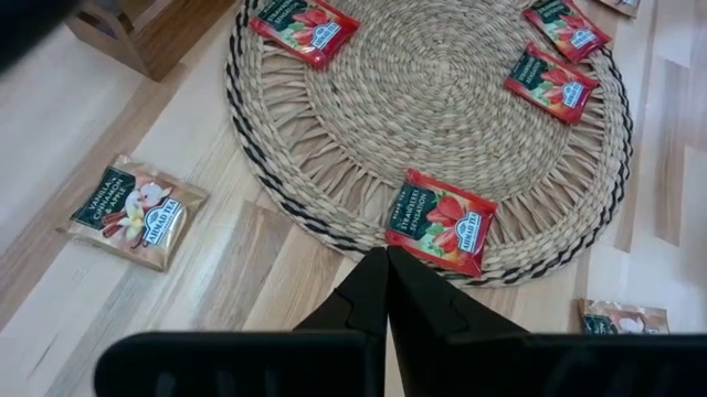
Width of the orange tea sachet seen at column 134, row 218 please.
7.1 cm, roughly.
